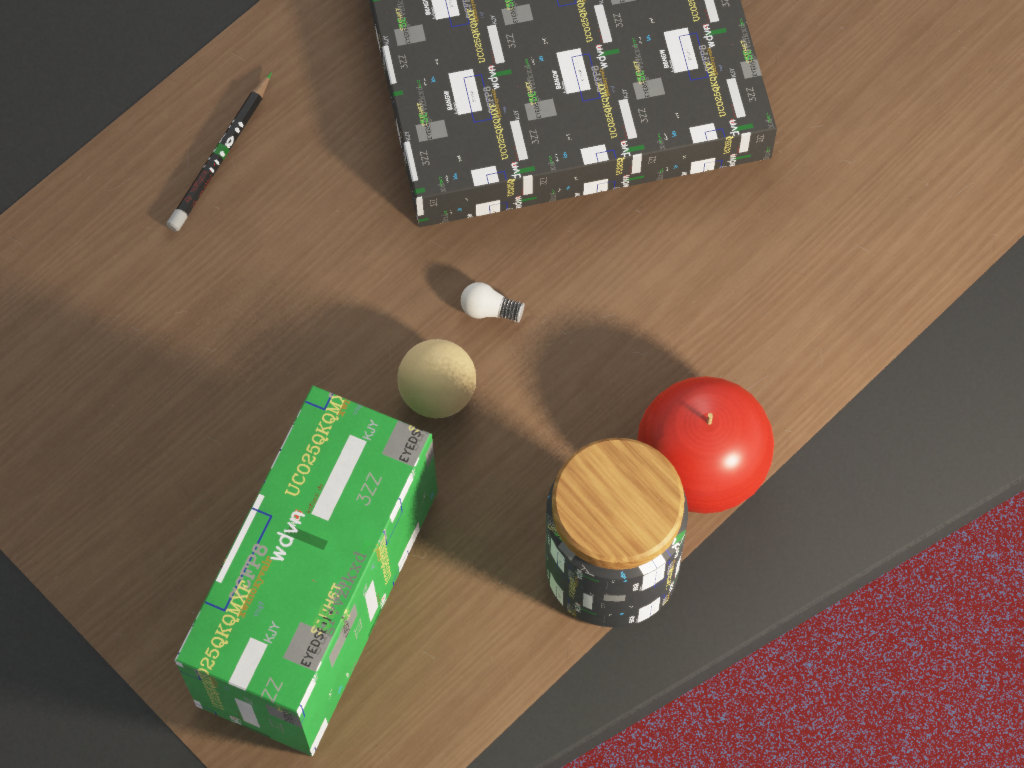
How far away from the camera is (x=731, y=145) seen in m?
1.445

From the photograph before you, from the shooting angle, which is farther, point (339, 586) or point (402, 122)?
point (402, 122)

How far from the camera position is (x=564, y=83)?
1449mm

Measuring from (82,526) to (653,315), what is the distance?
33.4 centimetres

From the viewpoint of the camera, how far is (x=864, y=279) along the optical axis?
1.444m

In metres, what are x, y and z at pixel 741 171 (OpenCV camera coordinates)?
(0.131, -0.121, 1.469)

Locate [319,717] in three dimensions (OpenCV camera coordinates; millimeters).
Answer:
(-98, 171, 1321)

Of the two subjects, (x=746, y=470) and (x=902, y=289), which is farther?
(x=902, y=289)

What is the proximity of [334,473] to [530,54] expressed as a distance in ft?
0.959

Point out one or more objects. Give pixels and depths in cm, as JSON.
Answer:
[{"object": "bulb", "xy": [489, 303], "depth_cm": 142.1}, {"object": "ball", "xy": [436, 378], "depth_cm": 137.9}]

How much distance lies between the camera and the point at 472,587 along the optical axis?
137.9 cm

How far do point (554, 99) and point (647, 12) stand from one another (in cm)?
7.7

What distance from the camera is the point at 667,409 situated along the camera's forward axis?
135.0 cm

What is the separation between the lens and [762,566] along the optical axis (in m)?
1.382

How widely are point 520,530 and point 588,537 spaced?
0.402 feet

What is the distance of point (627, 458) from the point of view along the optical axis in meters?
1.288

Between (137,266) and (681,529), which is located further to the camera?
(137,266)

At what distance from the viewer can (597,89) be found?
144.7cm
